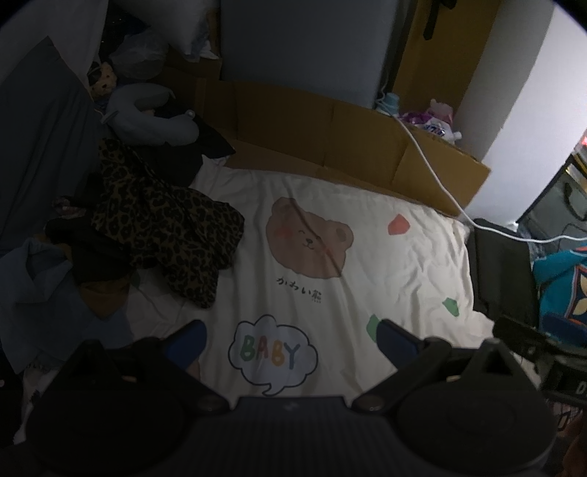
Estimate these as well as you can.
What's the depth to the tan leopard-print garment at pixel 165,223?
Approx. 43.5 centimetres

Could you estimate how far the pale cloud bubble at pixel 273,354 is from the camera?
Approx. 46.3 centimetres

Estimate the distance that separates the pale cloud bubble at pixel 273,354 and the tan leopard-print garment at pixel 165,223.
Approx. 29.4 centimetres

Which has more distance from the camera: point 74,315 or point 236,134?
Point 236,134

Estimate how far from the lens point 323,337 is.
Approx. 49.9 centimetres

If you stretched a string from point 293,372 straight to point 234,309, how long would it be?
Approx. 16.3 centimetres

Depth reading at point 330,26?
Approx. 48.0 centimetres

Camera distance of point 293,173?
Approx. 76.0 centimetres

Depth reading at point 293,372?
Approx. 45.3 centimetres

